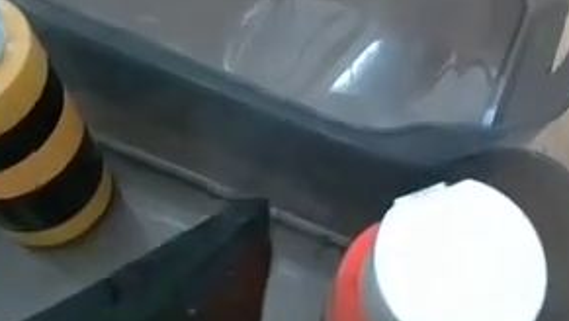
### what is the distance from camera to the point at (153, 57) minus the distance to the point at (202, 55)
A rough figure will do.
-71 mm

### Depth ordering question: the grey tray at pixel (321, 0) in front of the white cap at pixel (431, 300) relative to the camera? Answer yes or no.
No

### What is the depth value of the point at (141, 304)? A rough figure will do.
73 mm

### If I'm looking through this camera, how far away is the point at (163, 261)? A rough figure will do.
84 mm

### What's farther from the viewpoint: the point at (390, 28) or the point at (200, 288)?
The point at (390, 28)

